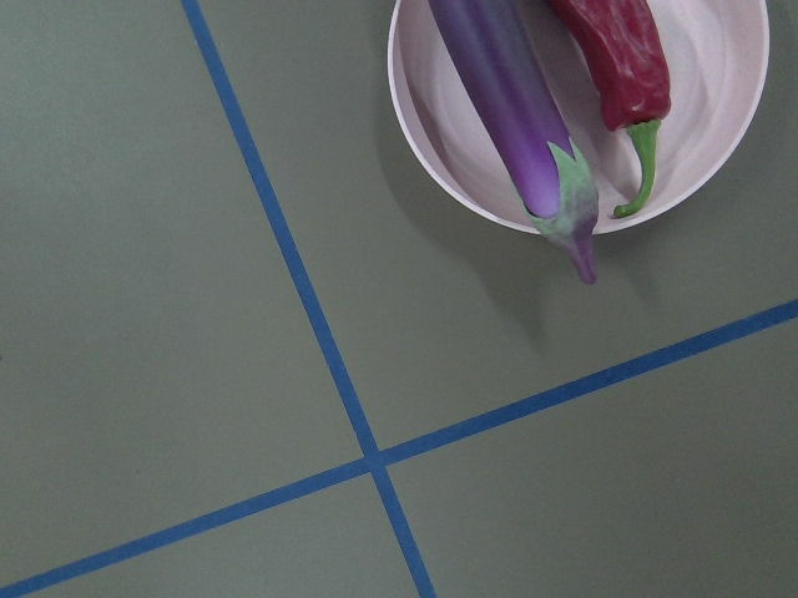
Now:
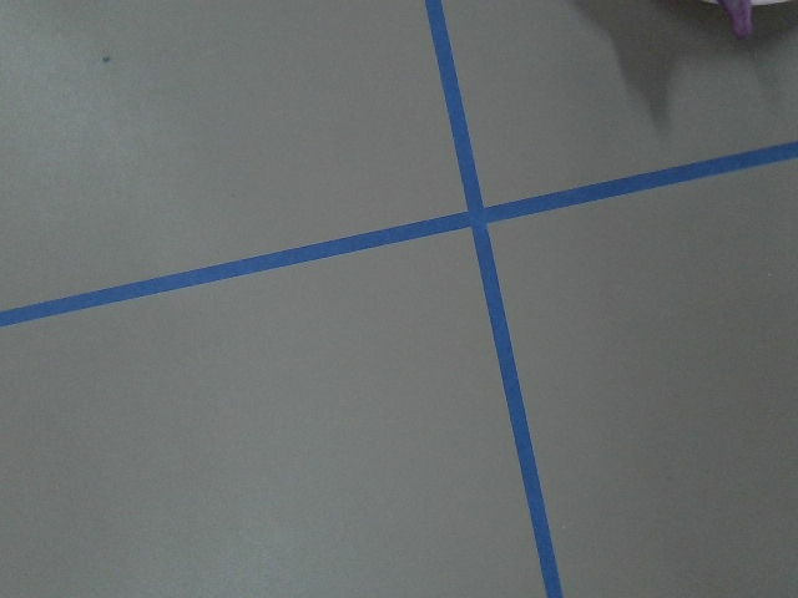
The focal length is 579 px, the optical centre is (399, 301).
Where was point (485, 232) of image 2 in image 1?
[385, 475]
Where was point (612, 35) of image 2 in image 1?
[475, 261]
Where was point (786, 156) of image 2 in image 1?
[675, 357]
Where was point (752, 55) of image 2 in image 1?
[621, 259]
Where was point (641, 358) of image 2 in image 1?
[565, 580]
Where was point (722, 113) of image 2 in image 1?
[601, 324]
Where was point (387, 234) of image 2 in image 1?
[291, 490]
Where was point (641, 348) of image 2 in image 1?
[563, 570]
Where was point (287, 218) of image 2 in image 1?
[192, 487]
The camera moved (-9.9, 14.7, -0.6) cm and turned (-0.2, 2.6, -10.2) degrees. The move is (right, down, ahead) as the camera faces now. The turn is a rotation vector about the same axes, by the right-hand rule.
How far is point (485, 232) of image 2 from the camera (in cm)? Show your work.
Match in image 1: (385, 475)
Lens distortion: small
With the camera's turn undone = (385, 475) rotated by (0.2, -2.6, 10.2) degrees = (328, 466)
Parallax in y = 466 − 232 = 234 px
Pixels from centre = 466 − 301 = 165 px
Depth = (focal length × move down − pixels from centre × move ahead) / parallax = (579 × 14.7 − 165 × (-0.6)) / 234 = (8511.3 − (-99)) / 234 = 8610.3 / 234 = 36.8 cm
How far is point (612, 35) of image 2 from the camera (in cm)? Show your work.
Match in image 1: (475, 261)
Lens distortion: small
With the camera's turn undone = (475, 261) rotated by (0.2, -2.6, 10.2) degrees = (455, 271)
Parallax in y = 271 − 35 = 236 px
Pixels from centre = 271 − 301 = -30 px
Depth = (focal length × move down − pixels from centre × move ahead) / parallax = (579 × 14.7 − (-30) × (-0.6)) / 236 = (8511.3 − 18) / 236 = 8493.3 / 236 = 36.0 cm
